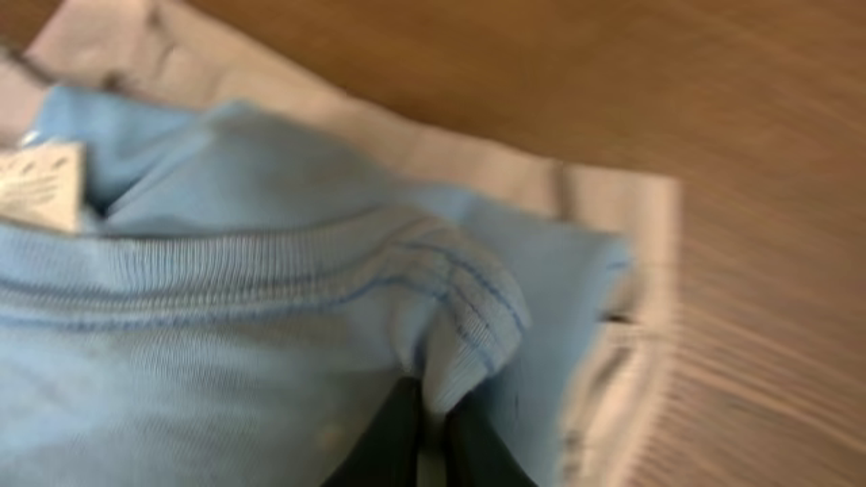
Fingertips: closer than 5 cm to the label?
No
